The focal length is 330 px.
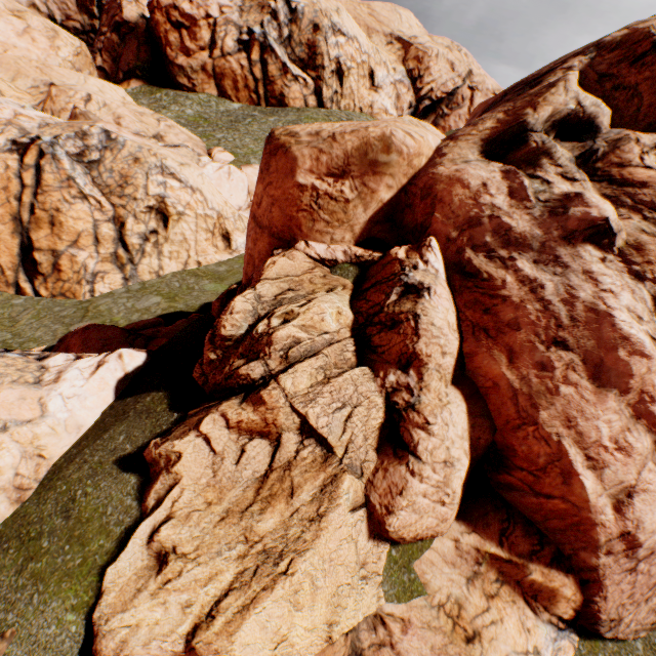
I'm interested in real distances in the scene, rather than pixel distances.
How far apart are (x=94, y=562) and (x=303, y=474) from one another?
11.0 feet

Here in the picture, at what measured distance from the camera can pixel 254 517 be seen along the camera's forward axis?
17.1 ft

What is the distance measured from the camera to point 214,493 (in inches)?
213

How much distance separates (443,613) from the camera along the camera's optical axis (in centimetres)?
506

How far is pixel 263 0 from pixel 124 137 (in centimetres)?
4598

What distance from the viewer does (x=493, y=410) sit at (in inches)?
234

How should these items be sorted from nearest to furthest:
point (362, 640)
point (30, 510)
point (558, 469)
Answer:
point (362, 640) → point (558, 469) → point (30, 510)

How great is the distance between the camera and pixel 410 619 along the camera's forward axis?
16.5 ft

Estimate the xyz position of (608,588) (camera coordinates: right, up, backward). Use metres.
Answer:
(4.26, -3.96, -4.98)

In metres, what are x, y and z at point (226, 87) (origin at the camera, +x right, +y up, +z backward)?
(-15.29, 36.05, -49.19)

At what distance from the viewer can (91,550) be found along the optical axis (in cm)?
507

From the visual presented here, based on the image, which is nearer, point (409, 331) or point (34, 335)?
point (409, 331)

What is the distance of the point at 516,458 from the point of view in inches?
224

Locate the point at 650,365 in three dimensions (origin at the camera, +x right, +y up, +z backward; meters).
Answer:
(4.90, -0.57, -4.99)

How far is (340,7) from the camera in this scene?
2055 inches

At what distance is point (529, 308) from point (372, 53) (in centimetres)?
7026

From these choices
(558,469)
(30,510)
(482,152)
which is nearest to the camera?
(558,469)

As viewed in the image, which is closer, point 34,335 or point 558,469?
point 558,469

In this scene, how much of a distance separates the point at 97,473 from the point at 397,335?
236 inches

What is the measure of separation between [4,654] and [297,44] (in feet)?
212

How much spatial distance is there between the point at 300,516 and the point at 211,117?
53.1 meters

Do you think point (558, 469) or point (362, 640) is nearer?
point (362, 640)

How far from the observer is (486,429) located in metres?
5.87
